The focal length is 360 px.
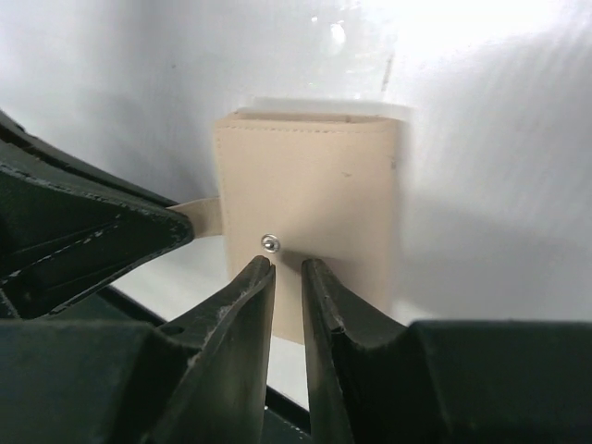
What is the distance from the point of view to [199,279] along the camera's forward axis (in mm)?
224

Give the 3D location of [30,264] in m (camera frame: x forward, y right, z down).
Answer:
(0.143, -0.105, 0.018)

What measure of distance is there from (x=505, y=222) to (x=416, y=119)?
0.049 metres

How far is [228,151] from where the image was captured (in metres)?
0.153

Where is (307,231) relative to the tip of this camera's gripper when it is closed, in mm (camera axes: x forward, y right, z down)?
(3, 8, -13)

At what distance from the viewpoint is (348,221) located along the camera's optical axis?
5.65 inches

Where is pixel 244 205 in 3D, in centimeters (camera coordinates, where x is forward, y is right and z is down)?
(16.1, -2.2, -0.6)

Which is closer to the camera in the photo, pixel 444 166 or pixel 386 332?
pixel 386 332

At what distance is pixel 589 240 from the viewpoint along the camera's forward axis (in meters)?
0.120

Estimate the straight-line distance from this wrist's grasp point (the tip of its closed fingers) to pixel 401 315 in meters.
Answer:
0.057

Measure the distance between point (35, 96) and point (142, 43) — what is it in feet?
0.369

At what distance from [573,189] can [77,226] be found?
0.183m

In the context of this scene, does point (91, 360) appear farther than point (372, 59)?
No

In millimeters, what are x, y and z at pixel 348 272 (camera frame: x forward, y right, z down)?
(154, 23, 22)

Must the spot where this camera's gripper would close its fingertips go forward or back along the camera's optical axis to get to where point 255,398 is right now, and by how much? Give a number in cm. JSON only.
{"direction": "back", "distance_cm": 6.2}

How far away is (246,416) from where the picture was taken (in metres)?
0.074

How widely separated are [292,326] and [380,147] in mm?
99

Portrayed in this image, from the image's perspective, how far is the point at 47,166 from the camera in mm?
140

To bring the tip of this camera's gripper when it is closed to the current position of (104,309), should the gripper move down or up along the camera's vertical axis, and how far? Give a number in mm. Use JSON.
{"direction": "down", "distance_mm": 55}

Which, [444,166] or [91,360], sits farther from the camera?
[444,166]

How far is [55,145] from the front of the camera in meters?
0.249

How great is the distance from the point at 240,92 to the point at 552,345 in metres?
0.157

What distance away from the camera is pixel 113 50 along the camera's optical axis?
0.193 m

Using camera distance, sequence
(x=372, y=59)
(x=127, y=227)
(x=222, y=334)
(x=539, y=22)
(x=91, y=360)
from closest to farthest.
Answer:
(x=91, y=360) < (x=222, y=334) < (x=539, y=22) < (x=372, y=59) < (x=127, y=227)

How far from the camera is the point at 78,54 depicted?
0.207 m

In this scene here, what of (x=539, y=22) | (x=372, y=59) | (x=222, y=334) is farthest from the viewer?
(x=372, y=59)

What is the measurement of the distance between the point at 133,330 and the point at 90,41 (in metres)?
0.221
